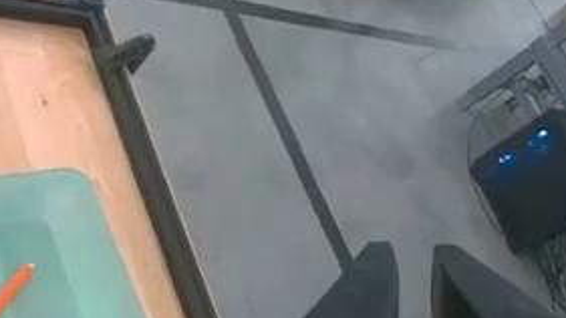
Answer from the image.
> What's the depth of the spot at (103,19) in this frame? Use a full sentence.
The z-distance from the camera to the spot at (103,19) is 0.72 m.
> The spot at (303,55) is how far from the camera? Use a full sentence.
In camera coordinates, the spot at (303,55) has a depth of 2.70 m.
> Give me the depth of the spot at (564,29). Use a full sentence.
Seen from the camera, the spot at (564,29) lies at a depth of 3.09 m.
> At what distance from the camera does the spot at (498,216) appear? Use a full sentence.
The distance between the lens and the spot at (498,216) is 3.01 m.
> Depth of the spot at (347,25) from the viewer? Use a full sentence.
From where the picture was taken, the spot at (347,25) is about 3.10 m away.
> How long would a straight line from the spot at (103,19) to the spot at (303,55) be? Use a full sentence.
Measured point to point, the spot at (103,19) and the spot at (303,55) are 2.02 m apart.
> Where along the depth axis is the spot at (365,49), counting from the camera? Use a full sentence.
Relative to the camera, the spot at (365,49) sits at a depth of 3.08 m.
